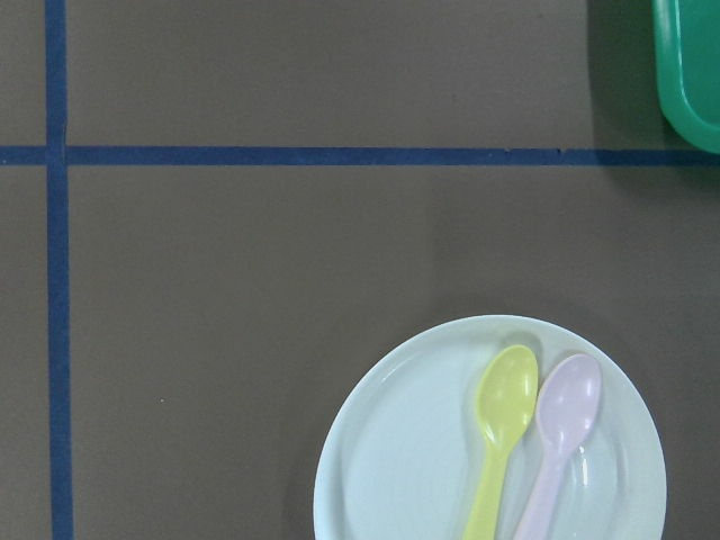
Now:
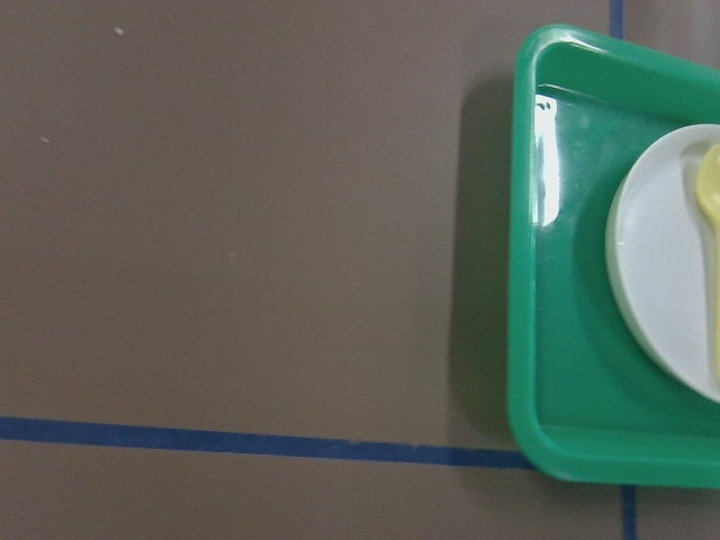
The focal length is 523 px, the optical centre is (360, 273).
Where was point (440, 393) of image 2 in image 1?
[582, 100]
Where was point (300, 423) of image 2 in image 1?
[457, 136]
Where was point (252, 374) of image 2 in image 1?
[407, 95]
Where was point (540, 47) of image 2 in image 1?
out of view
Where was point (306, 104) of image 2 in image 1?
out of view
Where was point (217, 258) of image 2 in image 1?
out of view
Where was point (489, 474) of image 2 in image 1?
[636, 171]
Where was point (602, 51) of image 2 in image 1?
out of view
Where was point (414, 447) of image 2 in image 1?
[563, 151]
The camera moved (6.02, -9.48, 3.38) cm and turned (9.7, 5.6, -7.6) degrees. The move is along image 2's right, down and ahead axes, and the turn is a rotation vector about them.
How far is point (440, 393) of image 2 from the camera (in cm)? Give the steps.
Match in image 1: (582, 100)
Lens distortion: small
Corrected for the turn = (582, 100) rotated by (-9.7, -5.6, 7.6) degrees = (531, 223)
Disparity in y = 223 - 393 = -170 px
Pixels from centre = 223 - 273 = -50 px
Depth = (focal length * move down - pixels from centre * move ahead) / disparity = (523 * (-9.48) - (-50) * 3.38) / (-170) = (-4958.04 - (-169)) / (-170) = -4789.04 / (-170) = 28.2 cm
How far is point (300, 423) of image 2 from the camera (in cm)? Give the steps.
Match in image 1: (457, 136)
Lens distortion: small
Corrected for the turn = (457, 136) rotated by (-9.7, -5.6, 7.6) degrees = (414, 239)
Disparity in y = 239 - 423 = -184 px
Pixels from centre = 239 - 273 = -34 px
Depth = (focal length * move down - pixels from centre * move ahead) / disparity = (523 * (-9.48) - (-34) * 3.38) / (-184) = (-4958.04 - (-114.92)) / (-184) = -4843.12 / (-184) = 26.3 cm
